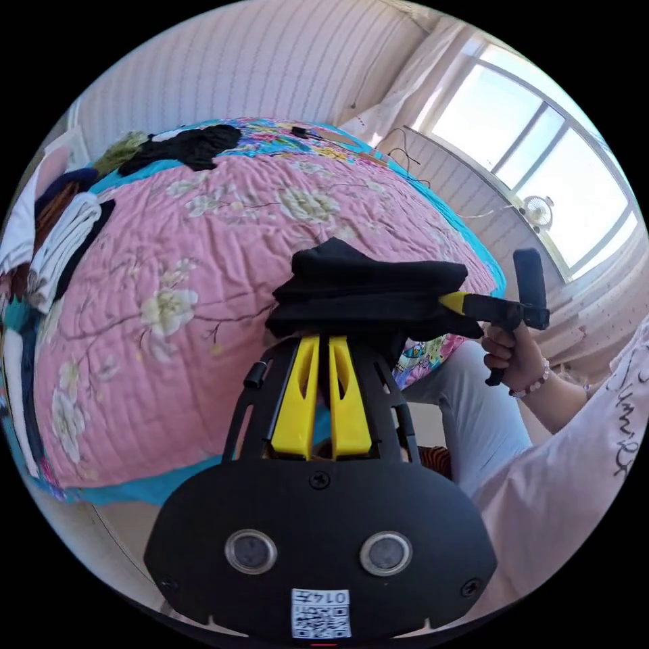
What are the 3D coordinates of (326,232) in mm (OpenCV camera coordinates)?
(-2, -213, 378)

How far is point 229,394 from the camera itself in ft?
0.694

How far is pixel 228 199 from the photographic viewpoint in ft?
1.138

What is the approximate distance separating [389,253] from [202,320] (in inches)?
15.65

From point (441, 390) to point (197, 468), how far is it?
527 mm

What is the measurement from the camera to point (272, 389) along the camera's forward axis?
0.081 meters

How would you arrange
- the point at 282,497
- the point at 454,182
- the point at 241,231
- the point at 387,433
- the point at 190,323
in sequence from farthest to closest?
the point at 454,182 → the point at 241,231 → the point at 190,323 → the point at 387,433 → the point at 282,497

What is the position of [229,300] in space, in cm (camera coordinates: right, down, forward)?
(-14.3, -4.5, 25.5)

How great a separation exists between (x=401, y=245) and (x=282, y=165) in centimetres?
45.0

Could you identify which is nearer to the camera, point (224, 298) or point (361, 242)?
point (224, 298)

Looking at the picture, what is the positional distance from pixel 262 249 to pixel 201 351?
206 millimetres

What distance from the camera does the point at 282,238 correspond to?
0.338m

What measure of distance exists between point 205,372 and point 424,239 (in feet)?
2.072

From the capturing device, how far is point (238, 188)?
0.368m

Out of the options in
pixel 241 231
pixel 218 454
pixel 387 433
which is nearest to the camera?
pixel 387 433

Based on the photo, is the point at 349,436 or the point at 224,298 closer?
the point at 349,436

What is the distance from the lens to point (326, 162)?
1.857 ft

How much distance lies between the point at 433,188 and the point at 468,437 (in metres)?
1.788

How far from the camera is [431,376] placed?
45.1cm

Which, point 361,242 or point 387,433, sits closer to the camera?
point 387,433

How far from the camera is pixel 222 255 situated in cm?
28.1

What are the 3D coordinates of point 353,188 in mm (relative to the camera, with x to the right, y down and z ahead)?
(85, -464, 515)

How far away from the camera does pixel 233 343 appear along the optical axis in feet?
0.770
